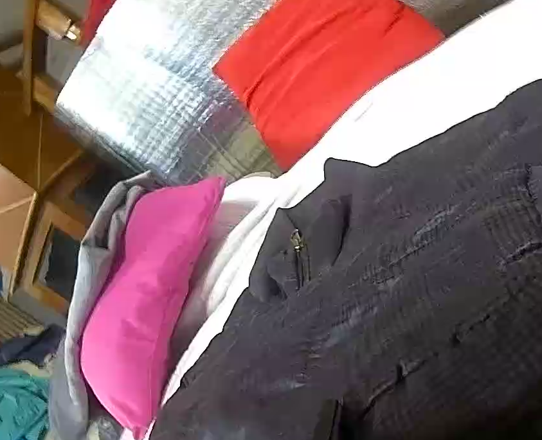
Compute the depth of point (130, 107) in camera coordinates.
38.7 in.

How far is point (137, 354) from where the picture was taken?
19.7 in.

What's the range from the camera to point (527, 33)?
12.7 in.

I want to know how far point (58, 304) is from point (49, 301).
1.4 in.

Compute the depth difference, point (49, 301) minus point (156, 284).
23.9 in.

